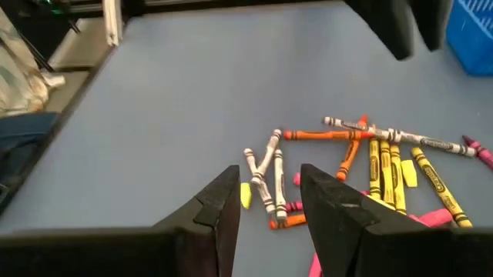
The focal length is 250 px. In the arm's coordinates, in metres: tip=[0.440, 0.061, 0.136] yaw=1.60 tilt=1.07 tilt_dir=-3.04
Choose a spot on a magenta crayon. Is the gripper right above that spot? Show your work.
Magenta crayon: at (485, 155)
Spot straight below the gripper: (278, 262)
Error right in the picture ≈ 0.208 m
Error up in the picture ≈ 0.086 m
Picture right, in the arm's axes = (cos(yaw), sin(yaw)) = (cos(1.60), sin(1.60)) = (-0.029, 1.000)
Picture up, in the arm's axes = (-sin(yaw), cos(yaw)) = (-1.000, -0.029)
Move = error right × picture right + error up × picture up = 0.208 × (-0.029, 1.000) + 0.086 × (-1.000, -0.029) = (-0.092, 0.206) m
New position = tip + move = (0.440, 0.061) + (-0.092, 0.206) = (0.348, 0.267) m
Distance to move = √((-0.092)² + 0.206²) = 0.226 m
Lined up (within 0.02 m)? 0.226 ≥ 0.02, so no
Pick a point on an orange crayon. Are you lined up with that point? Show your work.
Orange crayon: at (343, 168)
Spot straight below the gripper: (278, 262)
Error right in the picture ≈ 0.072 m
Error up in the picture ≈ 0.081 m
Picture right, in the arm's axes = (cos(yaw), sin(yaw)) = (cos(1.60), sin(1.60)) = (-0.029, 1.000)
Picture up, in the arm's axes = (-sin(yaw), cos(yaw)) = (-1.000, -0.029)
Move = error right × picture right + error up × picture up = 0.072 × (-0.029, 1.000) + 0.081 × (-1.000, -0.029) = (-0.083, 0.070) m
New position = tip + move = (0.440, 0.061) + (-0.083, 0.070) = (0.357, 0.131) m
Distance to move = √((-0.083)² + 0.070²) = 0.109 m
Lined up (within 0.02 m)? 0.109 ≥ 0.02, so no
